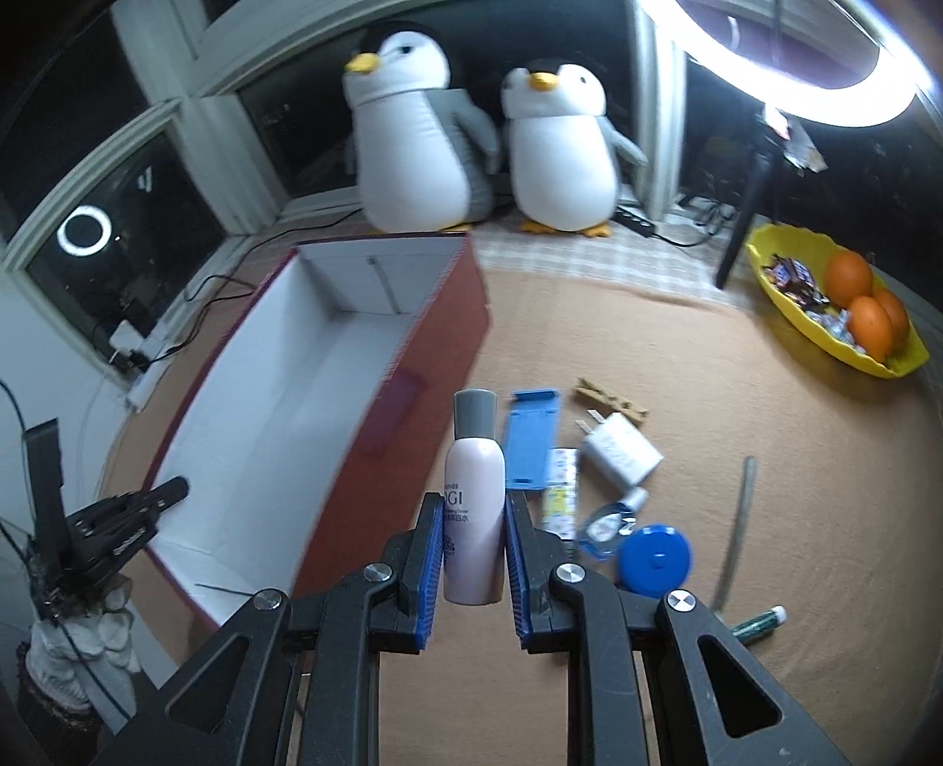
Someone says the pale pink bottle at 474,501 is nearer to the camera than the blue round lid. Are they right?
yes
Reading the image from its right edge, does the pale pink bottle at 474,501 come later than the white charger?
yes
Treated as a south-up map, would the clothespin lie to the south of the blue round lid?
yes
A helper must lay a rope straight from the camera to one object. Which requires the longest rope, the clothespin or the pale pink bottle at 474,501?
the clothespin
